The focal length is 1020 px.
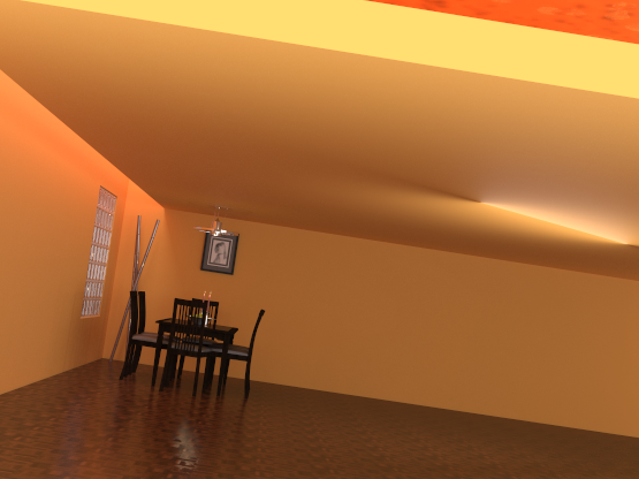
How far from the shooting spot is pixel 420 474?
6.09 metres

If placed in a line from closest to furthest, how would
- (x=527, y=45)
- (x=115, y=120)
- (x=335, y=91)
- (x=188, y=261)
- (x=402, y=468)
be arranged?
(x=527, y=45), (x=335, y=91), (x=115, y=120), (x=402, y=468), (x=188, y=261)

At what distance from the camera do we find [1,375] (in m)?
6.79

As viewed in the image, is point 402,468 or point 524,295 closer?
point 402,468

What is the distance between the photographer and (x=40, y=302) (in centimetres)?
767

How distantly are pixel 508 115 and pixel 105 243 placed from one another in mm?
7083

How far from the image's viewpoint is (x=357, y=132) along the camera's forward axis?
15.3ft

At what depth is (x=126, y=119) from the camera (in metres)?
5.26

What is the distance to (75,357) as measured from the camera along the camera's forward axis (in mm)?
9410

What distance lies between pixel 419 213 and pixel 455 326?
377 cm

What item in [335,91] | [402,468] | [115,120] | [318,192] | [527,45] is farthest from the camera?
[318,192]

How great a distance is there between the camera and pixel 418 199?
22.5ft

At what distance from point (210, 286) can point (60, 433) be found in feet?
18.3

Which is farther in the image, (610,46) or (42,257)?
(42,257)

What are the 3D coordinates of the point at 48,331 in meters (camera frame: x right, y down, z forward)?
(-2.16, 0.73, 8.09)

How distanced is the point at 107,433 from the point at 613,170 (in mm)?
3162

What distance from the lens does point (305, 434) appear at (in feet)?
23.5

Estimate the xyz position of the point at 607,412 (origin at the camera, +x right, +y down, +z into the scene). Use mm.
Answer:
(3185, 1919, 11254)

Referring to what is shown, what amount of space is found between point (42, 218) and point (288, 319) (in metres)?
4.28

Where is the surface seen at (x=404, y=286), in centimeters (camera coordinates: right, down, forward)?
(94, 52, 1123)

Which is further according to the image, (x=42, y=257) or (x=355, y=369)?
(x=355, y=369)

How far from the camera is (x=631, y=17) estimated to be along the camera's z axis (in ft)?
33.9

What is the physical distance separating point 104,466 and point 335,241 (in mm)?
6603
